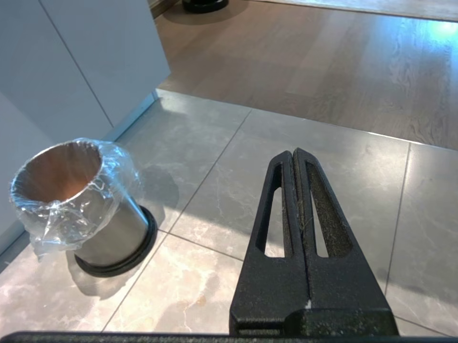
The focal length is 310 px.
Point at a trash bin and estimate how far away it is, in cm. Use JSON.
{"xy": [113, 232], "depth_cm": 67.7}
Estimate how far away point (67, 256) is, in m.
0.780
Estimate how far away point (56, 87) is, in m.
0.758
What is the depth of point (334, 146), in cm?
97.0
